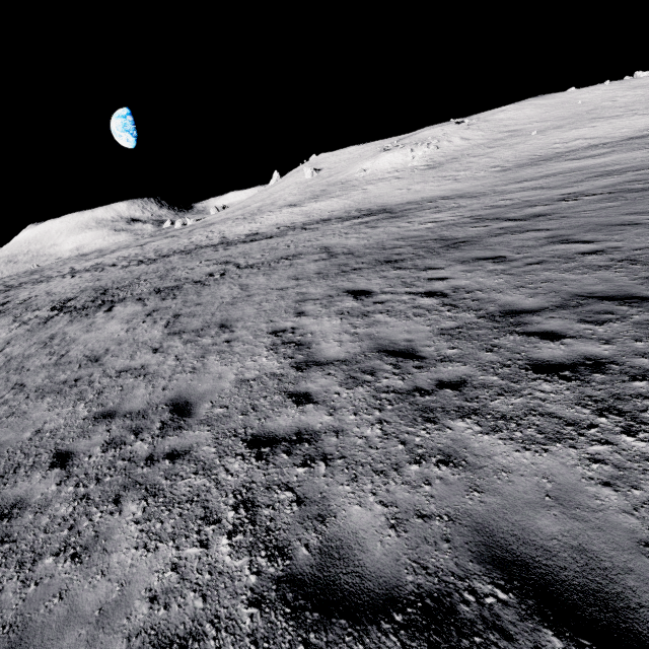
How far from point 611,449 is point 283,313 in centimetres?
769

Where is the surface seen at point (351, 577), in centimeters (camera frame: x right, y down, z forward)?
(22, 206, 264)

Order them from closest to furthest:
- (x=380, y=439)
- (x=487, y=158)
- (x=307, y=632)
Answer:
(x=307, y=632)
(x=380, y=439)
(x=487, y=158)

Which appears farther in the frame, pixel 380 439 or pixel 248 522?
pixel 380 439

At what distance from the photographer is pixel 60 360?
34.3ft

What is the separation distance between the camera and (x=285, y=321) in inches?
349

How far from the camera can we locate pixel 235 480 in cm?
397

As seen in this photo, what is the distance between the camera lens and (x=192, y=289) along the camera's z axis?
15867 mm

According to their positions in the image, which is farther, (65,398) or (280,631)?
(65,398)

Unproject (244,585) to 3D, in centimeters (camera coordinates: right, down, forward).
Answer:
(-69, 225, 279)

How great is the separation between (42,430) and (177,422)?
334 centimetres

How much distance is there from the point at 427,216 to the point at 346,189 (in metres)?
29.6

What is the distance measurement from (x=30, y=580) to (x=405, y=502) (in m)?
3.95

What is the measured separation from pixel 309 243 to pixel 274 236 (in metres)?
8.95

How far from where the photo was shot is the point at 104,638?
8.77ft

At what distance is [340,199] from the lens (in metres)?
41.1

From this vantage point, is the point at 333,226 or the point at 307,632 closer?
the point at 307,632

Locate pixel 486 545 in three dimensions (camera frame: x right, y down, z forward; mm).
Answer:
(1301, 1774, 2609)

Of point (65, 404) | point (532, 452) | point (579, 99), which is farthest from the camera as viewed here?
point (579, 99)

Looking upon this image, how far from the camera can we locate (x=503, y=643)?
2039 millimetres

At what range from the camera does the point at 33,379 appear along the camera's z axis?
9.37 metres

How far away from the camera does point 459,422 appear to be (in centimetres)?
396

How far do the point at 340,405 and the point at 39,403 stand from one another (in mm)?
7678
